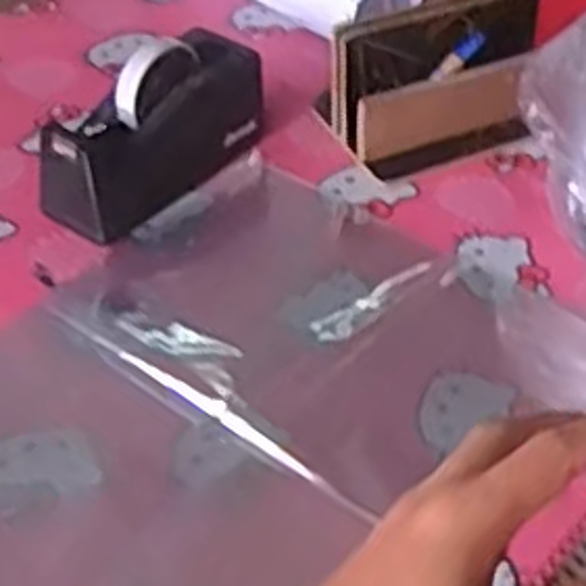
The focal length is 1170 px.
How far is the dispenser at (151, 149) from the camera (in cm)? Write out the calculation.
Opposite edges: (42, 212), (256, 52)
True size ≈ 22.1 cm
Size in pixels = √((256 − 42)² + (212 − 52)²) = 267 px
Distance = focal length × true size ÷ size in pixels = 1170 × 22.1 ÷ 267 = 96.8 cm
